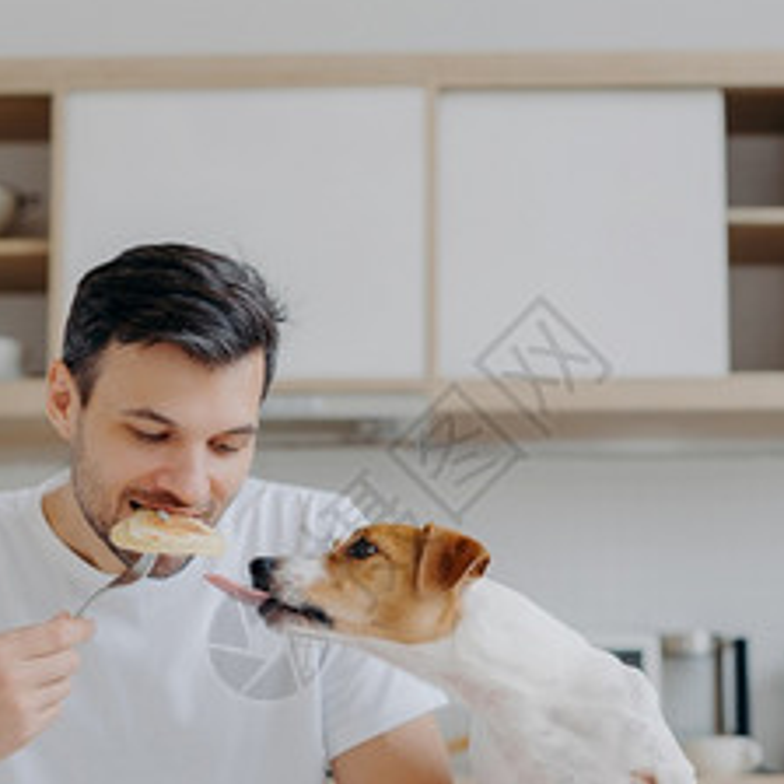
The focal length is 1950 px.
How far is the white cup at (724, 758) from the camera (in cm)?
339.1
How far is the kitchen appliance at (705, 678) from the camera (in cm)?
366.8
